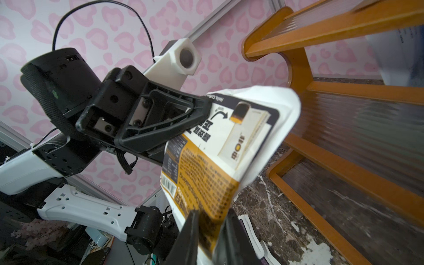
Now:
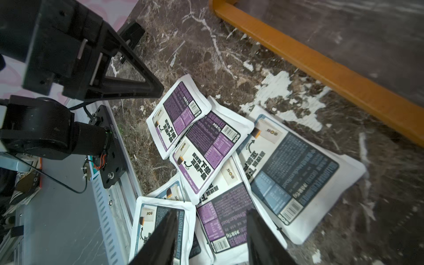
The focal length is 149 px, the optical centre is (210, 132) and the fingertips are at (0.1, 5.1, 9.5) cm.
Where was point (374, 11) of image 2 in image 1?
[394, 221]
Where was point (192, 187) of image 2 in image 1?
out of view
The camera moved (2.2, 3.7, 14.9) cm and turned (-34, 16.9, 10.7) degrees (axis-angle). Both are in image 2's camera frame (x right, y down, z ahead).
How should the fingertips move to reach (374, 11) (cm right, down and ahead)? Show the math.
Same point in image 1: (394, 221)
Lens distortion: small, but non-square pixels can throw off triangulation
Depth ≈ 16.2 cm
Right of the camera ≈ 18.0 cm
Down from the camera ≈ -12.4 cm
Offset = (right, down, depth) - fingertips = (18.0, -12.4, 16.2) - (0.1, 5.1, 9.5) = (17.9, -17.5, 6.7) cm
If I closed now, would that point be between the fingertips? no
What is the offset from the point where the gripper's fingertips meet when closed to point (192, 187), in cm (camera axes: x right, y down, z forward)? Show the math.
Same point in image 1: out of view, so can't triangulate
Depth ≈ 20.2 cm
Right of the camera ≈ -2.4 cm
Down from the camera ≈ 6.9 cm
Offset = (right, down, depth) - fingertips = (-2.4, 6.9, 20.2) - (0.1, 5.1, 9.5) = (-2.5, 1.8, 10.7) cm
If I closed now, would that point be between the fingertips? no
